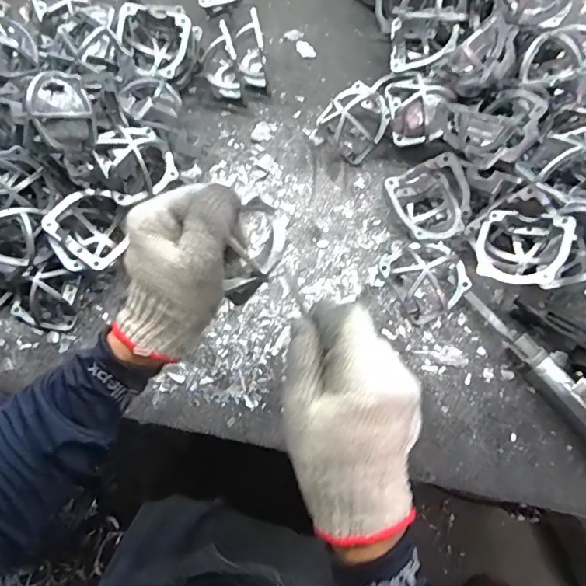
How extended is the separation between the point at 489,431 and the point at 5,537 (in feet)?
1.405

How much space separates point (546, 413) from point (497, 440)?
0.058 metres

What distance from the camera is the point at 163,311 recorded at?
32.8 centimetres

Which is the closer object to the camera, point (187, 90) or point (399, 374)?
point (399, 374)

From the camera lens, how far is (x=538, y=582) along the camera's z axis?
109.9 centimetres

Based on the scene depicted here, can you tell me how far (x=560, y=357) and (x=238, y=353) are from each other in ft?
1.115

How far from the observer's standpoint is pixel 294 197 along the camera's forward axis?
57.2cm

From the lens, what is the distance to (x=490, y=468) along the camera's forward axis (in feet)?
1.498

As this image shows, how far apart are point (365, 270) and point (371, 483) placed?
28.7 cm

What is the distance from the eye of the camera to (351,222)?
55.6cm

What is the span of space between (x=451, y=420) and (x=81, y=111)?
19.22 inches

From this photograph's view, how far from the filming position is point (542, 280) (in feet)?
1.493

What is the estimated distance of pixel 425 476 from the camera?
0.458 meters

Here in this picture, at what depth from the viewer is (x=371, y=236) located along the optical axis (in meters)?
0.548

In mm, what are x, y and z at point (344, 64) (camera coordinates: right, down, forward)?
(71, -312, 642)

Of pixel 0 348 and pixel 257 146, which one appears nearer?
pixel 0 348

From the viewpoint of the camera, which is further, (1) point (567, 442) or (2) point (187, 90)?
(2) point (187, 90)

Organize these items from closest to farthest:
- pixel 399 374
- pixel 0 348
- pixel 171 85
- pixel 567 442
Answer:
pixel 399 374 < pixel 567 442 < pixel 0 348 < pixel 171 85

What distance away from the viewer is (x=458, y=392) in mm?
484

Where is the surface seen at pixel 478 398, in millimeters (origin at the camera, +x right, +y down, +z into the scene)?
(190, 108, 481)

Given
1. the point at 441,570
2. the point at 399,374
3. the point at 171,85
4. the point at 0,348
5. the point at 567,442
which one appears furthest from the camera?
the point at 441,570

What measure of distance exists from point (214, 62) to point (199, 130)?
102mm

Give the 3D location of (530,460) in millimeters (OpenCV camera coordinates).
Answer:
(233, 164, 460)
